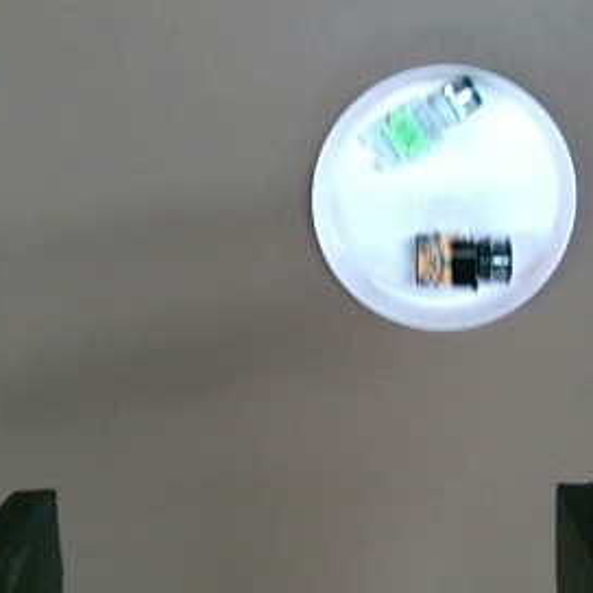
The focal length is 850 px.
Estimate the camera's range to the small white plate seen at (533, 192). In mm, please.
603 mm
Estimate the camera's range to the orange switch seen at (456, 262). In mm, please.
601 mm
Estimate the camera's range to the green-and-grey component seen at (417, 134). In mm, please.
569 mm
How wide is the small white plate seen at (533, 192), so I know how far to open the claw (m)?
0.184 m
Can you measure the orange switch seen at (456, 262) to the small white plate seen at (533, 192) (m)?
0.074 m
